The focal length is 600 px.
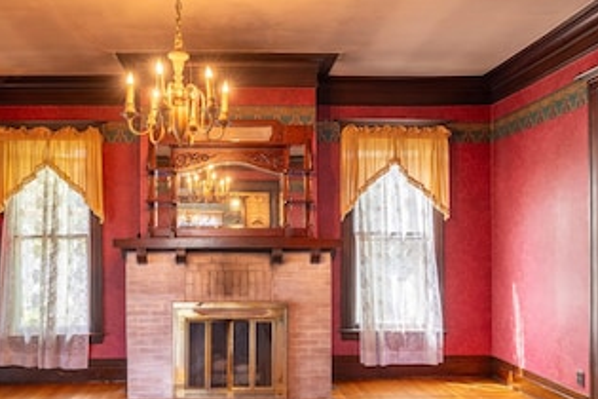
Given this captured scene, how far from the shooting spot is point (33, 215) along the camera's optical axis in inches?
228

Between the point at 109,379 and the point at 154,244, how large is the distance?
5.43ft

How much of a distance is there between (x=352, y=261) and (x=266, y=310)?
4.24ft

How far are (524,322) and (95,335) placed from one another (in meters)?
4.12

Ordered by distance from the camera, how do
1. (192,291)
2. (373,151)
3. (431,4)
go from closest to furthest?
(431,4), (192,291), (373,151)

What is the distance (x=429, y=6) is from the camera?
4480 mm

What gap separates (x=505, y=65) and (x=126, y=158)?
12.4 feet

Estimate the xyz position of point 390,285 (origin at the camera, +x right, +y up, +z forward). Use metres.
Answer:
(0.91, -0.90, 6.17)

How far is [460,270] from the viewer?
6376mm

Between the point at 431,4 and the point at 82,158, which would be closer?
the point at 431,4

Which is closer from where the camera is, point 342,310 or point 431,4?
point 431,4

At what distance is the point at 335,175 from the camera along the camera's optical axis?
6222 millimetres

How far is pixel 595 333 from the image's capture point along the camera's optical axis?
461cm

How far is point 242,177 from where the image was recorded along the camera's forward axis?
5634 mm

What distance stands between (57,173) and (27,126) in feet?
1.96

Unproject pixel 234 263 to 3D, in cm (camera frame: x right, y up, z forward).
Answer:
(-59, -58, 532)

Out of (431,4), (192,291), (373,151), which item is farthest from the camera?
(373,151)

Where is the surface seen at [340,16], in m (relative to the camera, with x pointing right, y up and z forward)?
(0.28, 1.33, 4.57)

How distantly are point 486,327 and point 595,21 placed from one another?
310cm

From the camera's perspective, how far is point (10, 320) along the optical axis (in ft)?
18.4

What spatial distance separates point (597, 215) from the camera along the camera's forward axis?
466cm

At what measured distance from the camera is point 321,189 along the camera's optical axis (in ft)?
20.4

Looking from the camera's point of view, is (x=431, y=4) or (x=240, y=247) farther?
(x=240, y=247)
